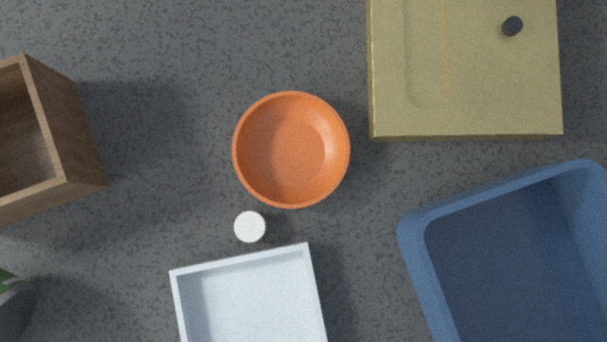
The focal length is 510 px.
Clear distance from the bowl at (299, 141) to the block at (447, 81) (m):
0.019
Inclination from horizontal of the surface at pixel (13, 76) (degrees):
90
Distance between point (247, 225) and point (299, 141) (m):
0.082
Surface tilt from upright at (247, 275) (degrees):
90
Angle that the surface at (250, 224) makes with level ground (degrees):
0
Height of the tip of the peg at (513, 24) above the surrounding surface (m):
0.007
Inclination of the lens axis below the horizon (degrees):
85
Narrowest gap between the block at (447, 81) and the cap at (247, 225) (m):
0.108
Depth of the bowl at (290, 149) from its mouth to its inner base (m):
0.021
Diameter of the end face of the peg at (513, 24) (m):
0.014
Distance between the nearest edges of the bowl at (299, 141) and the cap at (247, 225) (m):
0.011
